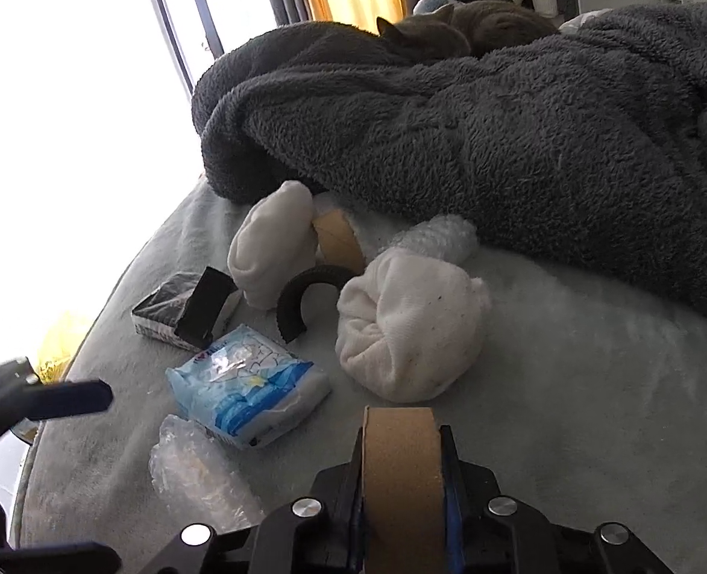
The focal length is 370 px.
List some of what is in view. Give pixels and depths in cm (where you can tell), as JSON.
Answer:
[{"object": "bed", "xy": [586, 386], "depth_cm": 12.9}, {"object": "cardboard ring", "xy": [401, 465]}]

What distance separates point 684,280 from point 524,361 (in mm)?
105

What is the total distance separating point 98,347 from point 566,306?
327 millimetres

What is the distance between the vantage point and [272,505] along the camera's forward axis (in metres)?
0.124

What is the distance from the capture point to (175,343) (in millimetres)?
209

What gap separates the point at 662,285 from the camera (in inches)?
5.90

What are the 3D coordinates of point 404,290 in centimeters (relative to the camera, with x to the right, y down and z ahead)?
(1.9, 0.1, 13.6)

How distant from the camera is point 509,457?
11.7 centimetres

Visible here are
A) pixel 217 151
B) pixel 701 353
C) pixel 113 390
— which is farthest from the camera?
pixel 217 151

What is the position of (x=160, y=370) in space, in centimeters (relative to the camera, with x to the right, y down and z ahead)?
(-11.8, 4.5, 19.9)

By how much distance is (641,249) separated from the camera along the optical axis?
151 mm

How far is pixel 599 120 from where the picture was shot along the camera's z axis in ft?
0.542

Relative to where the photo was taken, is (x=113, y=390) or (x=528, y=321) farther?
(x=113, y=390)

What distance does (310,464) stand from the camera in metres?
0.135

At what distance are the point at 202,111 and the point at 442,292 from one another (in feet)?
1.282

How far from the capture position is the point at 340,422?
0.482 ft

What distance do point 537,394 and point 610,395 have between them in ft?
0.110

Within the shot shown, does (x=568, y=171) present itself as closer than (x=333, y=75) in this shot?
Yes
